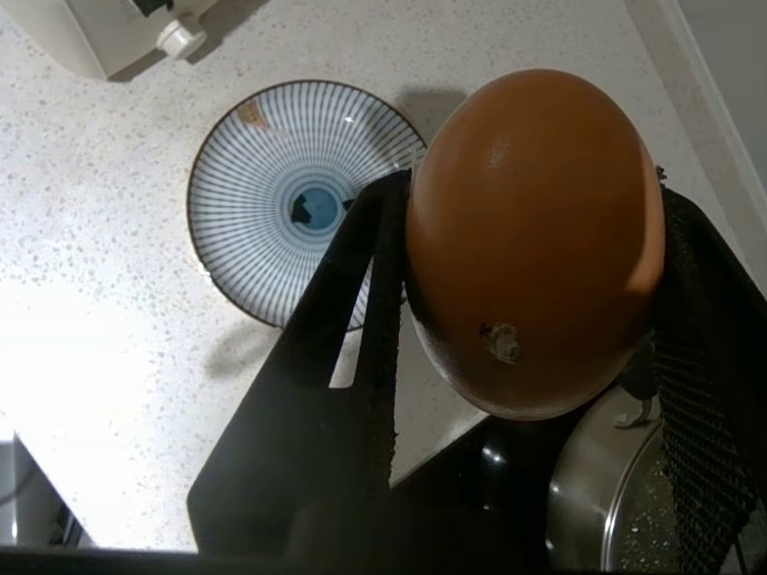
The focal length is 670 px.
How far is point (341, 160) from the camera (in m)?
0.464
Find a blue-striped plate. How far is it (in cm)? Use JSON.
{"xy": [313, 137], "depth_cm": 45.7}
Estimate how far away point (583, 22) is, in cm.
54.9
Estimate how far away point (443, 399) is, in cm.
49.2
